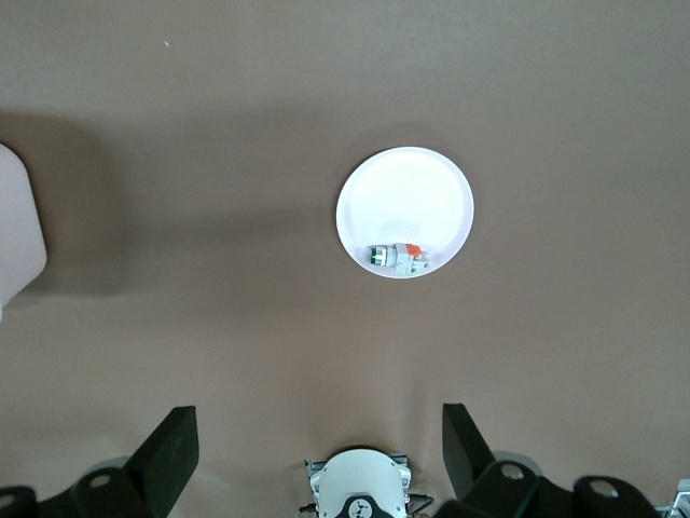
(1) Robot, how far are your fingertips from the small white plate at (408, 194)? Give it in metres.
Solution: 0.436 m
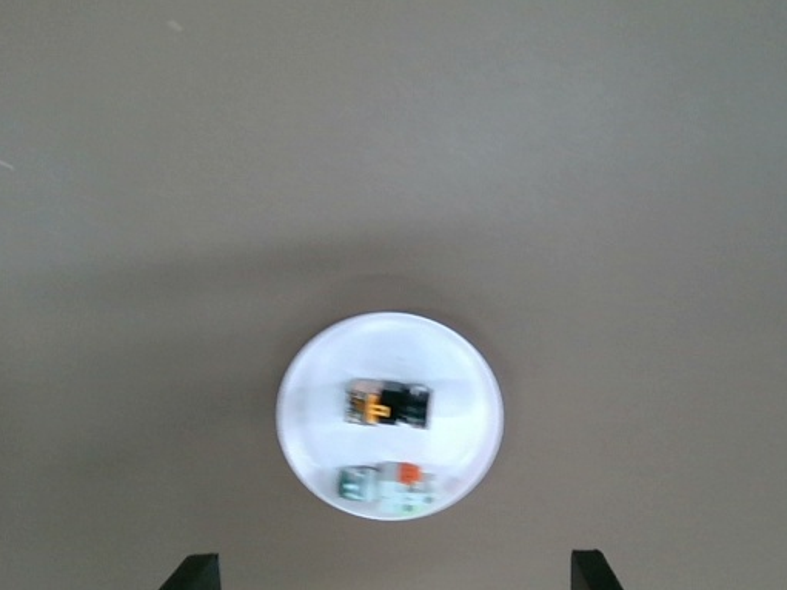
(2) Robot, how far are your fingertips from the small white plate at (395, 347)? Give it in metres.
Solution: 0.340 m
